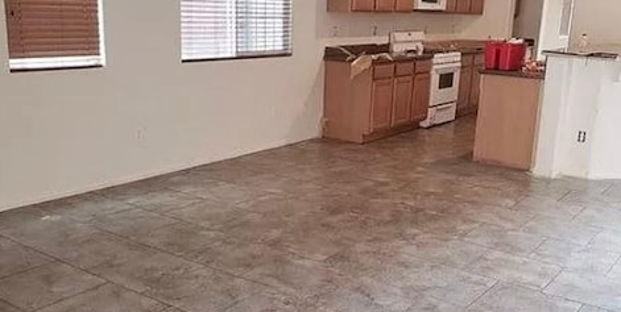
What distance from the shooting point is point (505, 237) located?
11.4 feet

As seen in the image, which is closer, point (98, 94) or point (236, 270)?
point (236, 270)

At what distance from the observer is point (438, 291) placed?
2779 mm

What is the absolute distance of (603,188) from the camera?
451 centimetres

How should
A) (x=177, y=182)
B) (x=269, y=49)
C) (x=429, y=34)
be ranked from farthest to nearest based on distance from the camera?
(x=429, y=34) → (x=269, y=49) → (x=177, y=182)

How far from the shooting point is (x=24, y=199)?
3810 mm

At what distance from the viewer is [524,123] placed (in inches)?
193

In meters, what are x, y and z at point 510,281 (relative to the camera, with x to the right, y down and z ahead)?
(0.99, 0.62, 2.91)

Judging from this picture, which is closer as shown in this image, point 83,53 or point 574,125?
point 83,53

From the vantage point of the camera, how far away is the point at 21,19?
11.5 feet

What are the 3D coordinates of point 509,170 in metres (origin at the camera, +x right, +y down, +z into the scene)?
(1.68, 0.12, 4.97)

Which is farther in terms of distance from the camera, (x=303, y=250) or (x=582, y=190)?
(x=582, y=190)

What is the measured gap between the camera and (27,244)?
3223 mm

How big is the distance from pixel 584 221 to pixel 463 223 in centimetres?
81

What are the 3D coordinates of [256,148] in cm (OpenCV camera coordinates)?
(-50, -7, 545)

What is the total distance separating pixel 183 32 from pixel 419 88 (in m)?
2.91

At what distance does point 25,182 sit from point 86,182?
428mm

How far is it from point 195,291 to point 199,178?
1903 millimetres

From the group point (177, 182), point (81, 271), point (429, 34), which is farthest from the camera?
point (429, 34)

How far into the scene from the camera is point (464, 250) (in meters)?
3.27

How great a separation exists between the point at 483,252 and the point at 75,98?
274 centimetres

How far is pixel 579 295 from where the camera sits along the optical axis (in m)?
2.78

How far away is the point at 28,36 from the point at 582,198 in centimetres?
388
